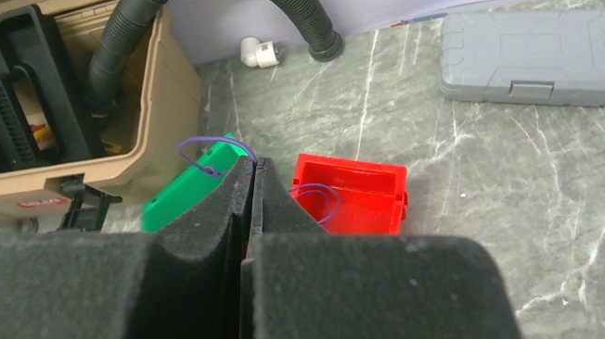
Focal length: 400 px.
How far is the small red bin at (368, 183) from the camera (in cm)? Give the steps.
Real span: about 12.1 cm
Edge pixels: (296, 190), (407, 204)
Span in the image = sqrt((407 - 296)^2 + (204 - 190)^2) = 112 px
Depth = focal length * real span / span in the image = 400 * 12.1 / 112 = 43.2 cm
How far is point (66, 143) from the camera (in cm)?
59.9
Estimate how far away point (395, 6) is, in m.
0.598
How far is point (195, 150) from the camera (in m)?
0.577
